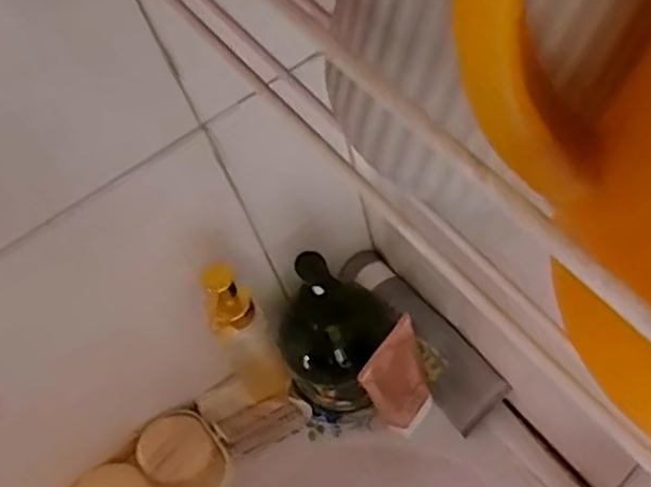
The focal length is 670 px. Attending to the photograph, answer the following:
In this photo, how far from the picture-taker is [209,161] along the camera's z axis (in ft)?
1.367

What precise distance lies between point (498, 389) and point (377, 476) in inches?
4.79

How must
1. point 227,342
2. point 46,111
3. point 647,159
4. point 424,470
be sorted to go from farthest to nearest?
point 424,470, point 227,342, point 46,111, point 647,159

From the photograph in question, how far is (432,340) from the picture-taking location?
0.526 m

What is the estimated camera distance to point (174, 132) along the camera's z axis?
1.303 feet

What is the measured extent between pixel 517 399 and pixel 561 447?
48 mm

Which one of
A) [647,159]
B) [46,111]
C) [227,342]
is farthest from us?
[227,342]

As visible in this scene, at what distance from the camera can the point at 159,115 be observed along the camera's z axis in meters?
0.391

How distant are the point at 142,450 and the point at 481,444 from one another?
26.6cm

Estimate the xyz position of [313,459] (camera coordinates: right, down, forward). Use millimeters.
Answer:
(-10, 173, 529)

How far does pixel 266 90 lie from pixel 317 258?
0.333 feet

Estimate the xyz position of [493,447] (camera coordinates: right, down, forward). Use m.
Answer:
(0.131, 0.160, 0.503)

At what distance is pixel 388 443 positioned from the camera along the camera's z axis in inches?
20.76

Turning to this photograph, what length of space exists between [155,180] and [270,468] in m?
0.248

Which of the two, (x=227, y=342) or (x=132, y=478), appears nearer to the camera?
(x=227, y=342)

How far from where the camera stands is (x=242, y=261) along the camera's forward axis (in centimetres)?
48.8

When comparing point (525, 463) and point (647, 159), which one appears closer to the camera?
point (647, 159)

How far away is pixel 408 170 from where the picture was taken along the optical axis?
12.6cm

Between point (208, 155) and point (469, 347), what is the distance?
0.769ft

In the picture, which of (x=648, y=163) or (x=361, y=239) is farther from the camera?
(x=361, y=239)

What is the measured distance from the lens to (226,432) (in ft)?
1.808

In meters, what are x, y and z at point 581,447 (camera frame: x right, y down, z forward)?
(0.183, 0.145, 0.449)

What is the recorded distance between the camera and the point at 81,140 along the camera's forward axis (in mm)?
391
